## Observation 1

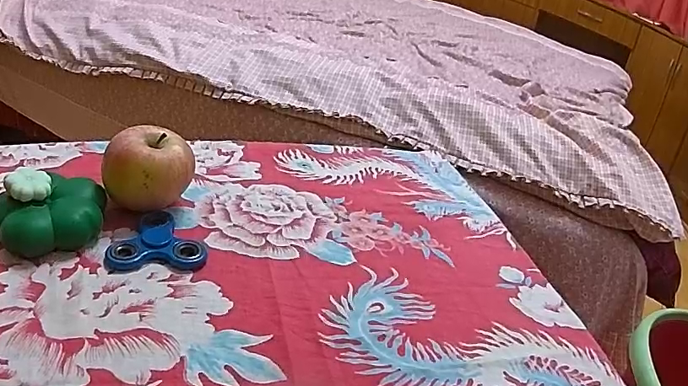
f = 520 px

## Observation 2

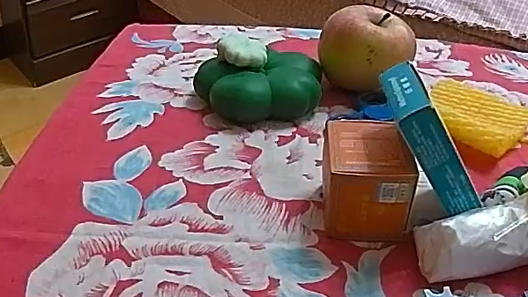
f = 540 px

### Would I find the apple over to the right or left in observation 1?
left

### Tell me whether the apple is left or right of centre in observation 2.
right

